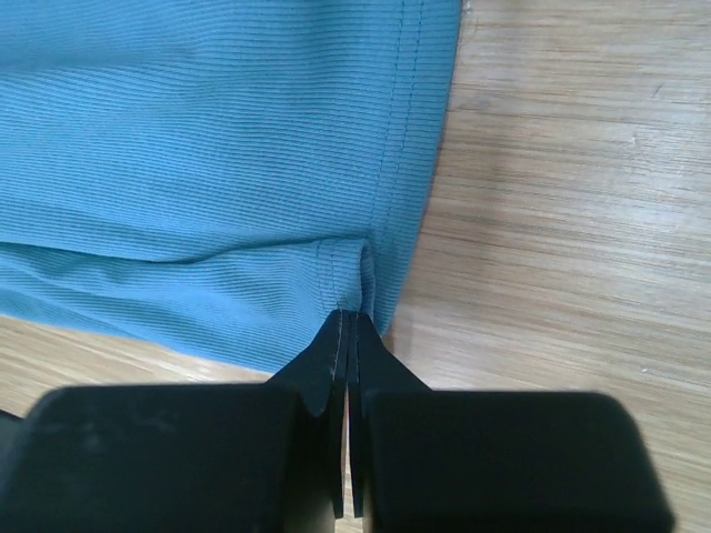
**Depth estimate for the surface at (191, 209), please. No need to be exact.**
Roughly 0.16 m from the viewpoint.

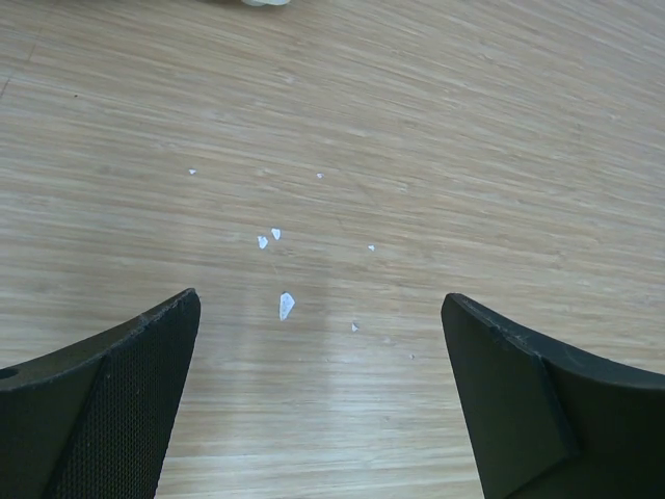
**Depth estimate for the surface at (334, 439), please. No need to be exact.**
Roughly 0.24 m from the viewpoint.

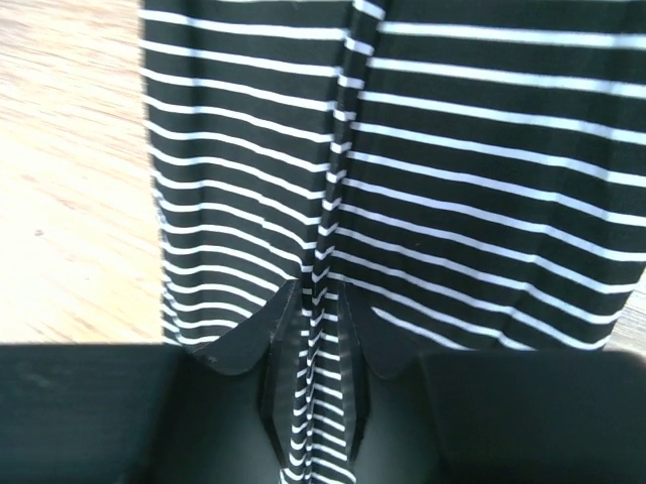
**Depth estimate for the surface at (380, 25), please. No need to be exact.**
Roughly 0.11 m from the viewpoint.

